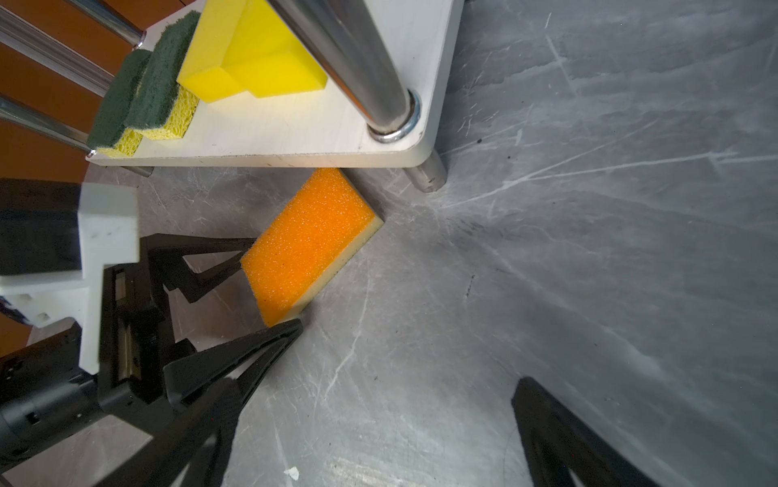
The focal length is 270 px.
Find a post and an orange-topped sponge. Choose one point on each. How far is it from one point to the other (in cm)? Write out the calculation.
Post: pixel (333, 26), depth ≈ 9.3 cm
Orange-topped sponge: pixel (328, 222), depth ≈ 20.5 cm
Difference across the image ≈ 6.2 cm
Depth difference = 20.5 - 9.3 = 11.2 cm
Total distance = √(difference across the image² + depth difference²) = √(6.2² + 11.2²) = 12.8 cm
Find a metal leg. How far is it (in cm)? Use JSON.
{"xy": [428, 175], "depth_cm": 17.5}
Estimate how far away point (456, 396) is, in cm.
15.5
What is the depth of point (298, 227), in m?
0.219
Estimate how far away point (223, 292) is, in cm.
27.1
